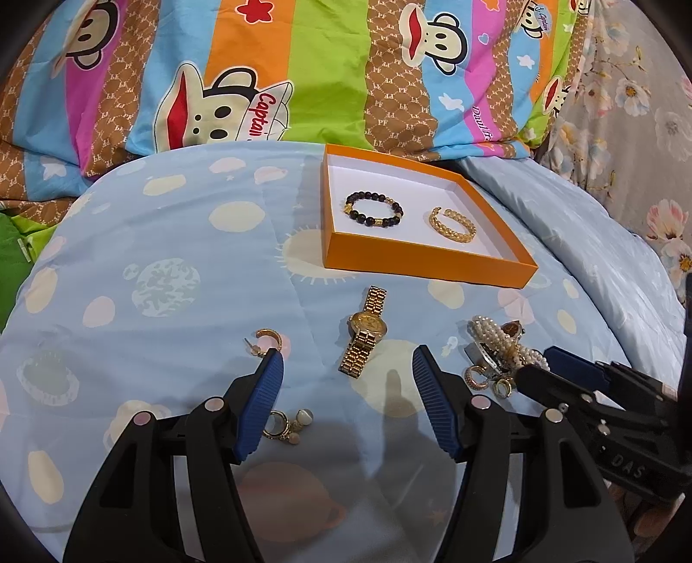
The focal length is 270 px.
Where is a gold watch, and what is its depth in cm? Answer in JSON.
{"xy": [368, 329], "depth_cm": 15.6}
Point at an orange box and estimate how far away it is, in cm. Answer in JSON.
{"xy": [407, 249], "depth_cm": 18.4}
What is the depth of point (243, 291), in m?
0.162
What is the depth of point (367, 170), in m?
0.340
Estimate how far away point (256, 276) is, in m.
0.173
